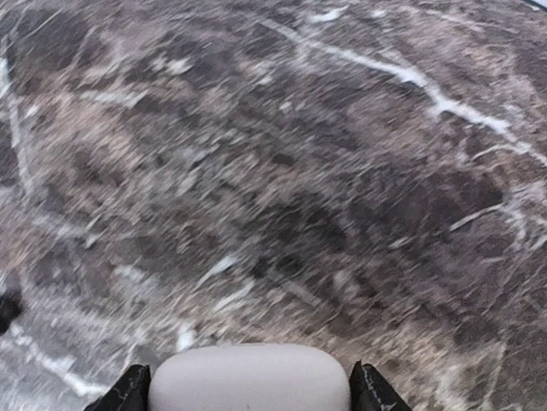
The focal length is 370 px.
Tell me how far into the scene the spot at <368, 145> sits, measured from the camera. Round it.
about 0.21m
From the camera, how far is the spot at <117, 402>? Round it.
about 0.07m
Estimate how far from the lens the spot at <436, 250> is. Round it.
about 0.20m
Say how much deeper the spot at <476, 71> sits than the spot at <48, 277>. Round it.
about 0.04m
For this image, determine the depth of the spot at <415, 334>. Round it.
about 0.19m
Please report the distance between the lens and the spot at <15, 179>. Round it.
about 0.20m
